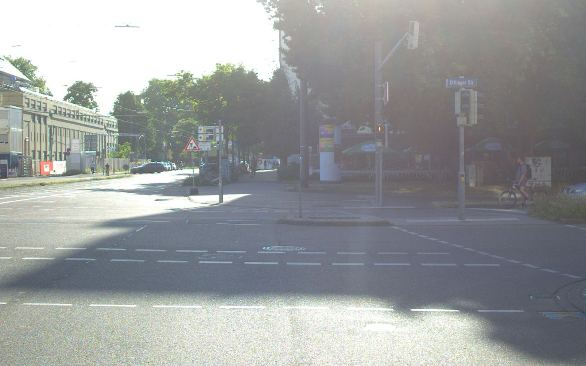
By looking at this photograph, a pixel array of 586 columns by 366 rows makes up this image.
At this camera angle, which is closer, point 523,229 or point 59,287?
point 59,287

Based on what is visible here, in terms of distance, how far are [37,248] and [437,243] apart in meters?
7.41

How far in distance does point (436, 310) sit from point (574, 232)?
38.1ft

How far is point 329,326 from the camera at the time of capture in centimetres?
1029

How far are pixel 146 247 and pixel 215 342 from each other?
1006 cm

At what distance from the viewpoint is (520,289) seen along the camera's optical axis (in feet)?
44.8

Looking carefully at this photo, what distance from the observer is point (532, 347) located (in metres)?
9.36

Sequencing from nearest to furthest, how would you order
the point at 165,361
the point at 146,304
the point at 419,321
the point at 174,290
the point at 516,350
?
the point at 165,361
the point at 516,350
the point at 419,321
the point at 146,304
the point at 174,290

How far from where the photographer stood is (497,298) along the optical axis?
42.0 ft

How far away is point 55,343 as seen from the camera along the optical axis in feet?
30.0

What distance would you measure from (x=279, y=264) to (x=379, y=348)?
288 inches

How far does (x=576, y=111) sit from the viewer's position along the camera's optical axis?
43.0m

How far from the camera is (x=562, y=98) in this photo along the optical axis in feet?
144

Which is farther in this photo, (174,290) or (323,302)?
(174,290)

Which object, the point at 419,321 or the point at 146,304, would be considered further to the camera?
the point at 146,304

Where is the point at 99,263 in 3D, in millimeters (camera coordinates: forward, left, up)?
(16126, 2969, -1229)

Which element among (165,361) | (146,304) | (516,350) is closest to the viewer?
(165,361)

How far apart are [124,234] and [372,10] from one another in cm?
2746

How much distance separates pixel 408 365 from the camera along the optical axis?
27.5 feet

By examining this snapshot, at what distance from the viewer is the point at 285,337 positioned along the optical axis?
953 cm

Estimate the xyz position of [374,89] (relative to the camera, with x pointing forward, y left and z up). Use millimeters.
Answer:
(46305, -3589, 4082)

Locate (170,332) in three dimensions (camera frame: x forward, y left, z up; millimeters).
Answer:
(9757, 1137, -1375)

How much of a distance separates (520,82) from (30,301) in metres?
35.4
